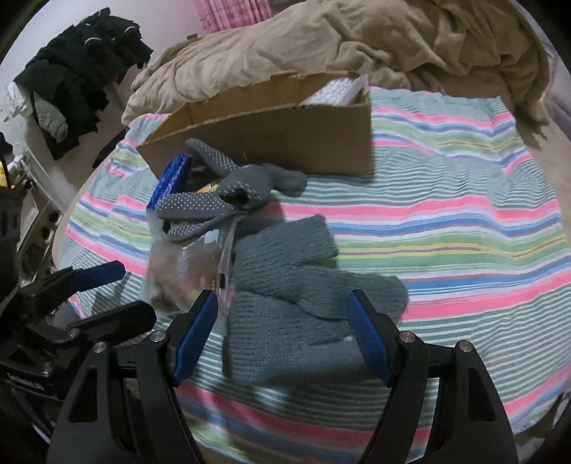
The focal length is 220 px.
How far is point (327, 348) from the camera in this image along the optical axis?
3.81 inches

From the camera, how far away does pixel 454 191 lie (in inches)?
5.63

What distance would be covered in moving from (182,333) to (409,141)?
0.893ft

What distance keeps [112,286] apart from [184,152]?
164 millimetres

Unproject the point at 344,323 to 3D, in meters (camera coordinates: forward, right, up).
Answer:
(0.109, 0.033, -0.048)

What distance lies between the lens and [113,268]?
0.517 ft

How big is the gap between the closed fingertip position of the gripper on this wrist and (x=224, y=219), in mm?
64

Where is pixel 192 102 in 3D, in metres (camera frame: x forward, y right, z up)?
(0.271, -0.136, 0.199)

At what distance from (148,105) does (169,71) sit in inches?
5.71

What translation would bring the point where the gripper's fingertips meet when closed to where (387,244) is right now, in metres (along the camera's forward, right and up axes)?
(0.012, 0.072, 0.029)

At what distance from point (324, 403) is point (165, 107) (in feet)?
2.300

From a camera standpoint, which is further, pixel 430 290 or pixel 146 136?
pixel 146 136

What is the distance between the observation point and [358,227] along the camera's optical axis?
0.157 metres

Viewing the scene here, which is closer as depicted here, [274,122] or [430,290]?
[430,290]

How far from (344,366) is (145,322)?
105mm

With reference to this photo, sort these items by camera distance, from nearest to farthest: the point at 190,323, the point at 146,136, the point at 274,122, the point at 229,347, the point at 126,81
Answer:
the point at 190,323, the point at 229,347, the point at 274,122, the point at 146,136, the point at 126,81

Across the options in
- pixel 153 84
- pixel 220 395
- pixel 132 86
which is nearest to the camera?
pixel 220 395

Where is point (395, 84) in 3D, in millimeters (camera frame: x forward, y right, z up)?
(278, 195, 258)

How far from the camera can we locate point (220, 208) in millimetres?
151

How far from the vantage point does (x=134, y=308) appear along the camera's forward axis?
0.301 ft

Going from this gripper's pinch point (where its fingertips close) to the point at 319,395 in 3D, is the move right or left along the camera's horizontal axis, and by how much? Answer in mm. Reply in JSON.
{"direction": "right", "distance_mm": 22}

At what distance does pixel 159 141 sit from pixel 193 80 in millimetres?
376

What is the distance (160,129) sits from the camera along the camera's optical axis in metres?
0.238

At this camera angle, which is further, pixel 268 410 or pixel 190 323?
pixel 268 410

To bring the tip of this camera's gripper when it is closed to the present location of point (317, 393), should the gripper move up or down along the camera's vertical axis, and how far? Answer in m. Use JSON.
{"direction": "down", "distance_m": 0.061}

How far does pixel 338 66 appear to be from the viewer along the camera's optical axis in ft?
0.903

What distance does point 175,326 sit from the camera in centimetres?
7.8
